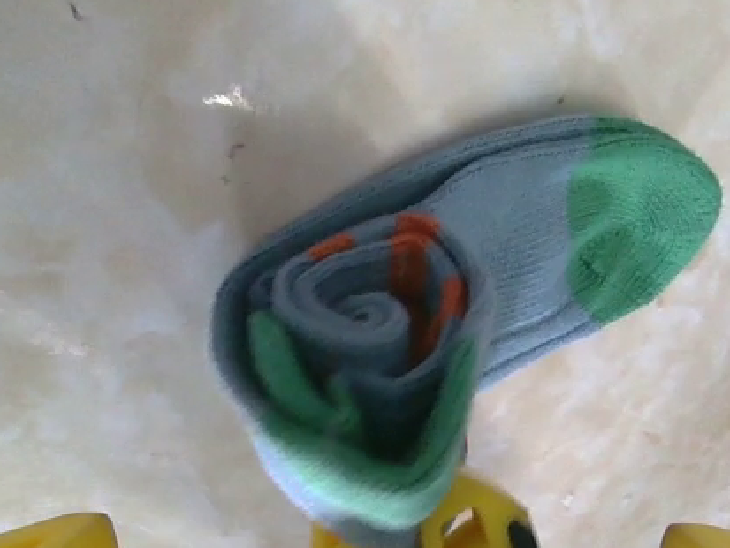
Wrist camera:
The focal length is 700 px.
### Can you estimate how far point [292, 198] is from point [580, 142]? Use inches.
They're about 2.7 inches apart.

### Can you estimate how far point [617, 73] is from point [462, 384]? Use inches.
They're about 3.6 inches apart.

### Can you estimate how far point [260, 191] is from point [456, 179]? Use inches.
They're about 1.7 inches apart.

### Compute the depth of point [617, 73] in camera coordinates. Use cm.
Its depth is about 17.0 centimeters.

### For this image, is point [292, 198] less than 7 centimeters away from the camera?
nope

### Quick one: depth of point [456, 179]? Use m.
Around 0.154 meters.

